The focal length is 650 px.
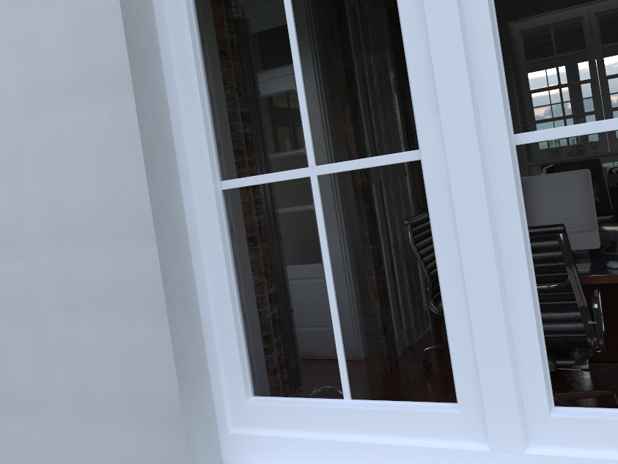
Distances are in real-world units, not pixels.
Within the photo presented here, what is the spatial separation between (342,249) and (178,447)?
2971 mm

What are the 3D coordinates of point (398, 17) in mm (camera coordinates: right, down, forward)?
(772, -1850, 5501)

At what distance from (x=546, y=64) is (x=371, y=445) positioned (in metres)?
6.16

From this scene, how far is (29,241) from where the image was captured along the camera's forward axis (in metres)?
2.17

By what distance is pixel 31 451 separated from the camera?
2.30 m

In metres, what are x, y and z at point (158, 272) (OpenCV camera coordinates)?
(-0.45, 0.12, 1.93)

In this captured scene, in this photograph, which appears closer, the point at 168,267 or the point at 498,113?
the point at 498,113

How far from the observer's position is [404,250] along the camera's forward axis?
16.9 feet

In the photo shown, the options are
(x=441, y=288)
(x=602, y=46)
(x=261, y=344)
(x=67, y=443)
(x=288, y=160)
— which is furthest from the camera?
(x=602, y=46)

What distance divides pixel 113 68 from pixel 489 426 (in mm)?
1407

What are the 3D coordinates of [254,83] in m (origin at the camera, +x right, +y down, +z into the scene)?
(-0.29, -0.79, 3.41)

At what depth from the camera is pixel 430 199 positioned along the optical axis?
1.40m

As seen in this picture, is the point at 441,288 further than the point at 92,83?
No

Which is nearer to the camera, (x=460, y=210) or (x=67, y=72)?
(x=460, y=210)

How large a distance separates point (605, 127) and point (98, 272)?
1.50 m

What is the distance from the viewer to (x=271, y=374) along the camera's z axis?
3.36m

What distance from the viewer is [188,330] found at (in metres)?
1.66

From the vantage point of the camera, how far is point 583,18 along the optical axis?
257 inches

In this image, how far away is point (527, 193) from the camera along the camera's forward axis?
3.57 m

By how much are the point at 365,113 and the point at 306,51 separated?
638mm

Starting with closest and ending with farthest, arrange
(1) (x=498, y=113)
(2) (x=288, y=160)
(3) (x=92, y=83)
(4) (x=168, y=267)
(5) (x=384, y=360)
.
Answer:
(1) (x=498, y=113) → (4) (x=168, y=267) → (3) (x=92, y=83) → (5) (x=384, y=360) → (2) (x=288, y=160)

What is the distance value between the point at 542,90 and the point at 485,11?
599 centimetres

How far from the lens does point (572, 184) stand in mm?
3467
